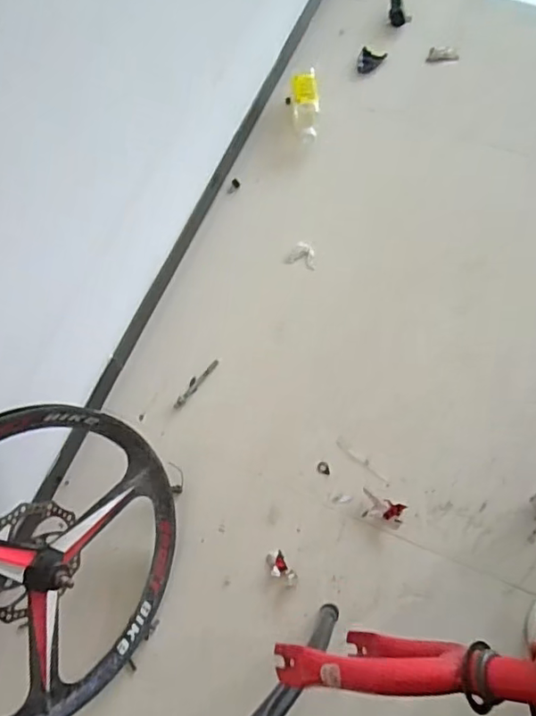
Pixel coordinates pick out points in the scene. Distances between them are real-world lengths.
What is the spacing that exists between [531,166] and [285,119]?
20.68 inches

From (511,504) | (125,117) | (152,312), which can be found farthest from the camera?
(152,312)

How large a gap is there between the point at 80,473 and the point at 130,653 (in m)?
0.291

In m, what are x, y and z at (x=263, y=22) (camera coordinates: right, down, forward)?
(-0.008, -0.609, 1.027)

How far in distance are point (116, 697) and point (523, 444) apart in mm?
741

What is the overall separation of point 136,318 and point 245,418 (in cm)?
25.6

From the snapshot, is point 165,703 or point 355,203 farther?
point 355,203

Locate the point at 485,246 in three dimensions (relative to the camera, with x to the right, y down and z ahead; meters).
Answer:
(0.438, -0.224, 1.135)

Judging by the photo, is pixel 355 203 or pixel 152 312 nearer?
pixel 152 312

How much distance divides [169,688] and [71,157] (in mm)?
749

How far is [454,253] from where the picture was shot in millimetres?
1116

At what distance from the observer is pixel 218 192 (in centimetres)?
112.0

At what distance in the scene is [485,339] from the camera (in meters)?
1.019

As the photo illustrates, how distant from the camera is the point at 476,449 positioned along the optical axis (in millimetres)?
943

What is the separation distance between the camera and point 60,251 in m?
0.744

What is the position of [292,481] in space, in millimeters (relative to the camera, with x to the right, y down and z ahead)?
(40, 203, 925)

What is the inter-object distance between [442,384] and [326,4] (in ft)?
2.966

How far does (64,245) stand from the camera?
748 mm

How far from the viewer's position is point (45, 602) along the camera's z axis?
71.3 cm

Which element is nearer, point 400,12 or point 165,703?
point 165,703

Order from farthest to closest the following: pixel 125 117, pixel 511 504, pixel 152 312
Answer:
1. pixel 152 312
2. pixel 511 504
3. pixel 125 117

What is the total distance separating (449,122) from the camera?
3.995 feet

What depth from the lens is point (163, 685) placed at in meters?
0.823
